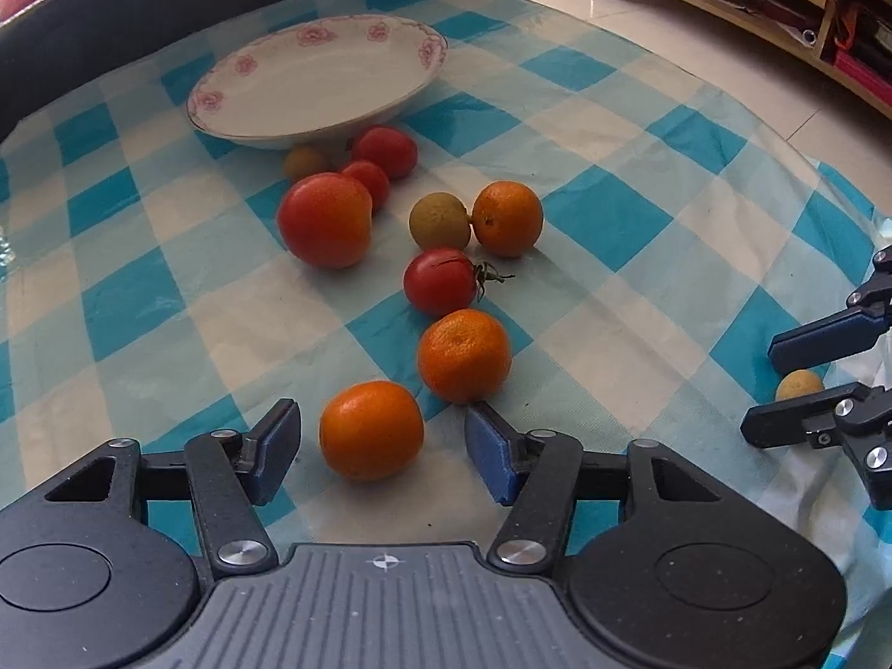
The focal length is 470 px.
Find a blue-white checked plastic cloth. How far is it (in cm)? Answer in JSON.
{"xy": [124, 285], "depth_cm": 23.0}
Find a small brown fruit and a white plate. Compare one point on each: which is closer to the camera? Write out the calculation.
Small brown fruit: at (437, 222), depth ≈ 20.2 cm
White plate: at (335, 77), depth ≈ 32.1 cm
Depths: 20.2 < 32.1
Closer: small brown fruit
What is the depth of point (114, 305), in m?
0.222
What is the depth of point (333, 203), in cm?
19.6
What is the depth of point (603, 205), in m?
0.222
